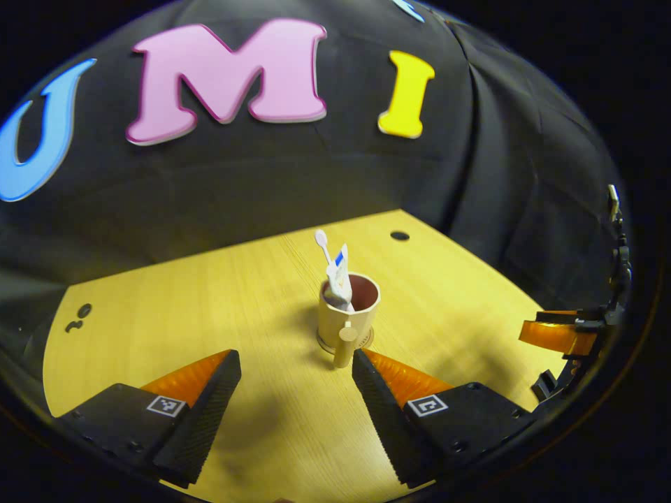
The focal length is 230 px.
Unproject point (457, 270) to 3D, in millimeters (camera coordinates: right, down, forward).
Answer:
(283, 45, 462)

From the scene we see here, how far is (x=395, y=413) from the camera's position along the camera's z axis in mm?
67

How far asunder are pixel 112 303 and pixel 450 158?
993 millimetres

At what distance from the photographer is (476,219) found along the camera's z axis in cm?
72.5

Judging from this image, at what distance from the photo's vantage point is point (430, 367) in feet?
0.84

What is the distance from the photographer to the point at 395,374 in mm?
100

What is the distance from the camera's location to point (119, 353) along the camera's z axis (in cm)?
18.6

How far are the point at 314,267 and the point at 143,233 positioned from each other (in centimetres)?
37.1

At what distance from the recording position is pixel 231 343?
26.1 centimetres

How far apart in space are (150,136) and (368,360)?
1.420ft

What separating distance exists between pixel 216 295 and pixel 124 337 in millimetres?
196

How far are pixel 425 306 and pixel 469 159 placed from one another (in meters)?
0.66

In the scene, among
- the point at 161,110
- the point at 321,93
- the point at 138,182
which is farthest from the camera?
the point at 321,93

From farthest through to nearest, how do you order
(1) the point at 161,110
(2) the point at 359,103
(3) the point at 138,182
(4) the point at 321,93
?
(2) the point at 359,103
(4) the point at 321,93
(3) the point at 138,182
(1) the point at 161,110

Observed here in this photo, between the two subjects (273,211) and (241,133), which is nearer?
(241,133)

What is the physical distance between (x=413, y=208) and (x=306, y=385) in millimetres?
633

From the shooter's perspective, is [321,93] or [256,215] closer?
[321,93]

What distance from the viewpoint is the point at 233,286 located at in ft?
1.18

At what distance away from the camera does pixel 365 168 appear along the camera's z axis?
50.1 cm

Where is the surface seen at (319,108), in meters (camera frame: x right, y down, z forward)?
(-0.015, -0.304, 0.340)

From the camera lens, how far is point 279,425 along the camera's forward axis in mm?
172

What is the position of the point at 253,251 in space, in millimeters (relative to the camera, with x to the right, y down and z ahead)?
(-175, 0, 456)

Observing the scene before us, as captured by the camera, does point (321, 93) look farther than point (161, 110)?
Yes
